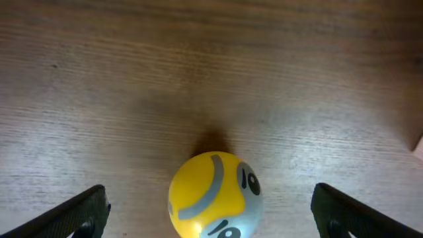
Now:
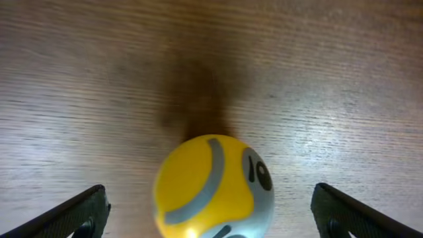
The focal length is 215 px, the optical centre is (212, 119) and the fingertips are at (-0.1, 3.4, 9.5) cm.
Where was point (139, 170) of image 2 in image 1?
[155, 179]
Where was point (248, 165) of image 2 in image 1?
[242, 175]
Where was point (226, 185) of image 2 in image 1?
[224, 190]
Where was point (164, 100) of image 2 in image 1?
[177, 124]
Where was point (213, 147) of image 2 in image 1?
[215, 161]
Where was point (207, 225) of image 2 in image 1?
[210, 220]
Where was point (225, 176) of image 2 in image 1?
[224, 184]
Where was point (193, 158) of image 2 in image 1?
[200, 169]
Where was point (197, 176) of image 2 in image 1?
[203, 183]
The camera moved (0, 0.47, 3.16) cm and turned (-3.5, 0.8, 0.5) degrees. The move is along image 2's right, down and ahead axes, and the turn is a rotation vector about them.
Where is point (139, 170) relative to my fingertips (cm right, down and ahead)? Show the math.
In image 1: (155, 179)
Lens distortion: small
Without the rotation = (155, 179) rotated by (3.5, -0.8, -0.5) degrees = (153, 166)
Disparity in x = 153 − 139 = 14 px
Pixels from centre = 153 − 212 = -59 px
Depth = (focal length × move right − pixels from centre × move ahead) ÷ disparity = (215 × 0 − (-59) × 3.16) ÷ 14 = (0 − (-186.44)) ÷ 14 = 186.44 ÷ 14 = 13.3 cm
Right of the camera = (x − centre x) × depth ÷ focal length = (139 − 212) × 13.3 ÷ 215 = -4.5 cm
Down from the camera = (y − centre y) × depth ÷ focal length = (170 − 119) × 13.3 ÷ 215 = 3.2 cm
Offset = (right, down, depth) − fingertips = (-4.5, 3.2, 13.3) − (-0.1, 3.4, 9.5) = (-4.4, -0.2, 3.8) cm
Between the fingers? no
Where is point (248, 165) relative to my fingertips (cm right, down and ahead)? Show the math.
In image 1: (242, 175)
Lens distortion: small
Without the rotation = (242, 175) rotated by (3.5, -0.8, -0.5) degrees = (239, 161)
Disparity in x = 239 − 248 = -9 px, too small to triangulate
Depth by eye ≈ 8.8 cm
Right of the camera = (x − centre x) × depth ÷ focal length = (248 − 212) × 8.8 ÷ 215 = 1.5 cm
Down from the camera = (y − centre y) × depth ÷ focal length = (165 − 119) × 8.8 ÷ 215 = 1.9 cm
Offset = (right, down, depth) − fingertips = (1.5, 1.9, 8.8) − (-0.1, 3.4, 9.5) = (1.6, -1.5, -0.7) cm
Between the fingers? maybe
